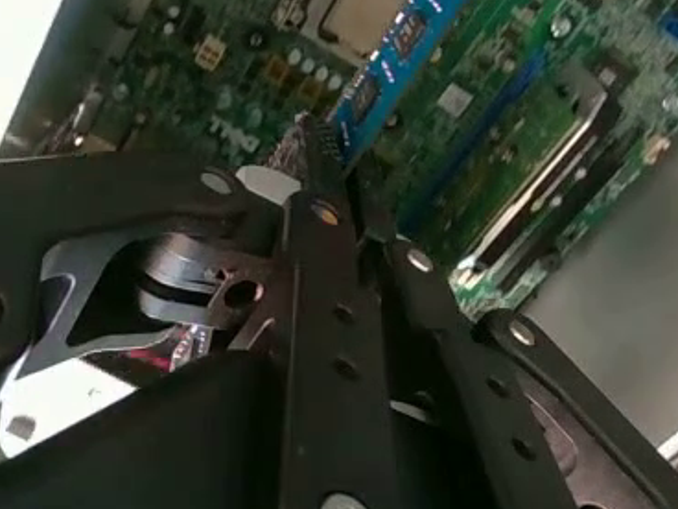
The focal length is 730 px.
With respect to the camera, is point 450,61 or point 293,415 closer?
point 293,415

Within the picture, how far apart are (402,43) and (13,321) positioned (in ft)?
0.352

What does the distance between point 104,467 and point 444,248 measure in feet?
0.879

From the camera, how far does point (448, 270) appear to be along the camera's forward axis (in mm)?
314

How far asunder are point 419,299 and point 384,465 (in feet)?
0.152

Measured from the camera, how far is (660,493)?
10.1 centimetres

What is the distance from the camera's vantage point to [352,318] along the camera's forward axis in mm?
99

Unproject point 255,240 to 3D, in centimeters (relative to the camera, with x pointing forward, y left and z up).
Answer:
(12.4, 1.4, 0.2)

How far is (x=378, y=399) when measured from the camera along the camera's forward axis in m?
0.086

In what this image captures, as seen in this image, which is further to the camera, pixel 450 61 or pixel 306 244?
pixel 450 61

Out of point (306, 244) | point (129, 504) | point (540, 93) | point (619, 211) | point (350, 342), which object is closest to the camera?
point (129, 504)

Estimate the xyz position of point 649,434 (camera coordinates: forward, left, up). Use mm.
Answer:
(301, -122, -70)

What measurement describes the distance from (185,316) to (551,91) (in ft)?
0.779

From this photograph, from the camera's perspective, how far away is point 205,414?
0.262 feet

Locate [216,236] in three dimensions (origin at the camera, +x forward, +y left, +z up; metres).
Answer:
(0.117, 0.020, 0.003)

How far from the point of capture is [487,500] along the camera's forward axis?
8.2cm

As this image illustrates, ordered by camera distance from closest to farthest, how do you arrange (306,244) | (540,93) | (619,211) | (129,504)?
(129,504)
(306,244)
(540,93)
(619,211)

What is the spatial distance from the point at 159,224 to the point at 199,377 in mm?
28

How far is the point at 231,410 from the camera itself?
0.082 m

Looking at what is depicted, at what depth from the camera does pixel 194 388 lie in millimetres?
82

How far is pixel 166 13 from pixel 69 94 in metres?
0.061

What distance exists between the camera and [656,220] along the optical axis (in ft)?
1.152

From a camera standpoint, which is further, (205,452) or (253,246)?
(253,246)
